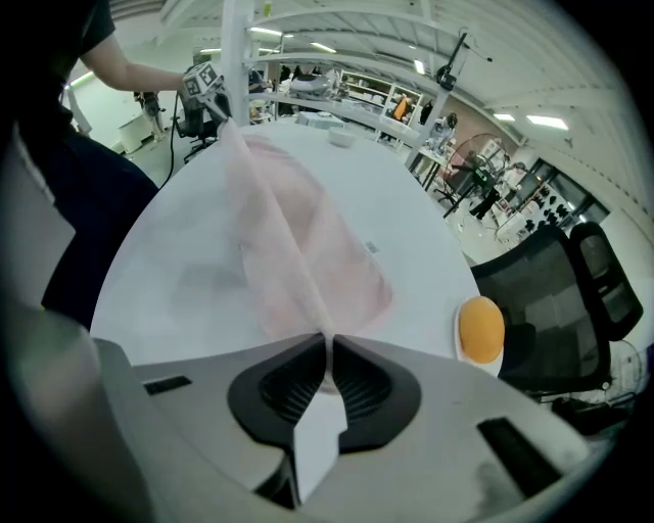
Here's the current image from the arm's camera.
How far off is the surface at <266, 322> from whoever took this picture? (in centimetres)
Looks like 14.6 centimetres.
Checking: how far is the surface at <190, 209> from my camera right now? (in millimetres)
Around 210 millimetres.
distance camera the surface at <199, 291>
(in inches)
Close to 6.0 inches.
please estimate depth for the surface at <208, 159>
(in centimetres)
Roughly 30.2 centimetres.
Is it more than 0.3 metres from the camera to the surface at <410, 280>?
No
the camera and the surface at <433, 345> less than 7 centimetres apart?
No
